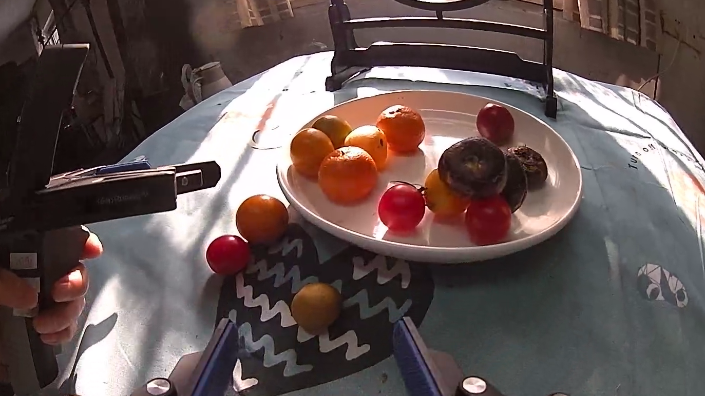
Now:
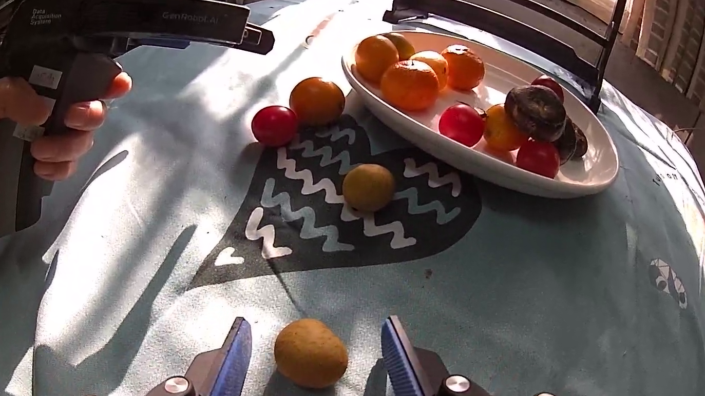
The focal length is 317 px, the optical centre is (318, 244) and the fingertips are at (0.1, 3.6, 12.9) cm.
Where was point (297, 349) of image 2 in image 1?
out of view
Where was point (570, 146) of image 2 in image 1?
[521, 189]
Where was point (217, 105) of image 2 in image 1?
[180, 235]
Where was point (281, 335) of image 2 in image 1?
out of view
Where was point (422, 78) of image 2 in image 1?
[355, 166]
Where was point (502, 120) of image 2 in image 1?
[442, 187]
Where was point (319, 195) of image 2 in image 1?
[276, 320]
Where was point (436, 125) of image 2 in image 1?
[377, 214]
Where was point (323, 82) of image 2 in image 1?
[263, 200]
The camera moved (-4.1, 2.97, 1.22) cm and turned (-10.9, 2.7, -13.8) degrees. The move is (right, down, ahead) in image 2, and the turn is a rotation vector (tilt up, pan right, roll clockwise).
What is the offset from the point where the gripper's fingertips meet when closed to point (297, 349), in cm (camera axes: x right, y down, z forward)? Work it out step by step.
Same point in image 1: out of view, so can't triangulate
Estimated depth ≈ 10.7 cm
Right of the camera ≈ -0.7 cm
Down from the camera ≈ 3.7 cm
From the fingertips = (right, down, depth) - fingertips = (-0.7, 3.7, 10.7) - (0.1, 3.6, 12.9) = (-0.8, 0.1, -2.2) cm
Between the fingers? yes
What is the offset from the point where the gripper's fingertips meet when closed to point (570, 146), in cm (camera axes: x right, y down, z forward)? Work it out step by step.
Same point in image 1: (521, 189)
Lens distortion: too large to triangulate
Estimated depth ≈ 15.6 cm
Right of the camera ≈ 17.1 cm
Down from the camera ≈ -6.6 cm
From the fingertips = (right, down, depth) - fingertips = (17.1, -6.6, 15.6) - (0.1, 3.6, 12.9) = (17.0, -10.2, 2.7) cm
Between the fingers? no
